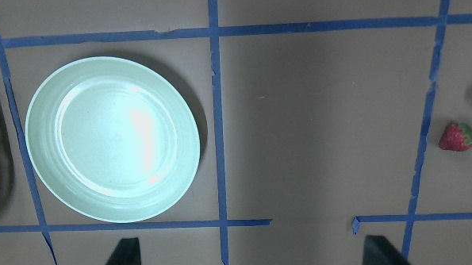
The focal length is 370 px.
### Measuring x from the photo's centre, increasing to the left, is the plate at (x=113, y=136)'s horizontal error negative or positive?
positive

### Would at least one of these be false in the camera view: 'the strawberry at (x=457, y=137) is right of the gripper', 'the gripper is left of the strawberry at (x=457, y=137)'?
no

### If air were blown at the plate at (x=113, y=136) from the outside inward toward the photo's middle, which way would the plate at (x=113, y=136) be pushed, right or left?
right

